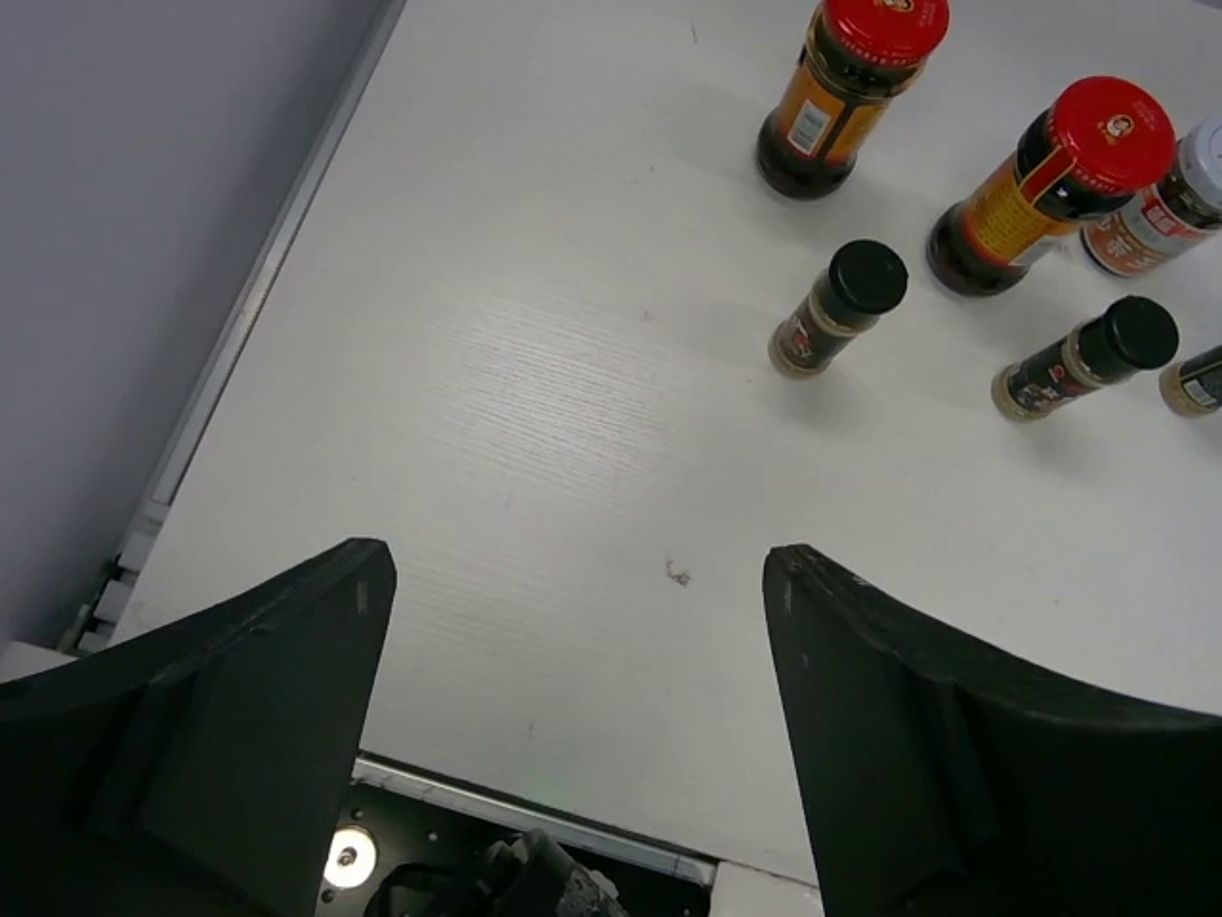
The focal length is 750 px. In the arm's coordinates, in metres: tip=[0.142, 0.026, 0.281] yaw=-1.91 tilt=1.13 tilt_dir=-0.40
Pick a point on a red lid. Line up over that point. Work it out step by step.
Red lid: pixel (892, 33)
Spot straight below the gripper: (539, 621)
Offset right in the picture ≈ 0.162 m
Offset up in the picture ≈ 0.275 m
Picture right, in the arm's axes = (cos(yaw), sin(yaw)) = (cos(-1.91), sin(-1.91)) = (-0.333, -0.943)
Picture up, in the arm's axes = (-sin(yaw), cos(yaw)) = (0.943, -0.333)
Move = offset right × picture right + offset up × picture up = 0.162 × (-0.333, -0.943) + 0.275 × (0.943, -0.333) = (0.205, -0.244) m
Goal = tip + move = (0.142, 0.026) + (0.205, -0.244) = (0.347, -0.218) m
Distance to move = √(0.205² + (-0.244)²) = 0.319 m
Lined up to begin with (within 0.02 m)? 0.319 ≥ 0.02, so no
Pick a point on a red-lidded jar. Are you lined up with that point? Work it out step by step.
Red-lidded jar: pixel (1100, 144)
Spot straight below the gripper: (539, 621)
Offset right in the picture ≈ 0.266 m
Offset up in the picture ≈ 0.224 m
Picture right, in the arm's axes = (cos(yaw), sin(yaw)) = (cos(-1.91), sin(-1.91)) = (-0.333, -0.943)
Picture up, in the arm's axes = (-sin(yaw), cos(yaw)) = (0.943, -0.333)
Move = offset right × picture right + offset up × picture up = 0.266 × (-0.333, -0.943) + 0.224 × (0.943, -0.333) = (0.123, -0.325) m
Goal = tip + move = (0.142, 0.026) + (0.123, -0.325) = (0.265, -0.299) m
Distance to move = √(0.123² + (-0.325)²) = 0.347 m
Lined up (within 0.02 m)? 0.347 ≥ 0.02, so no
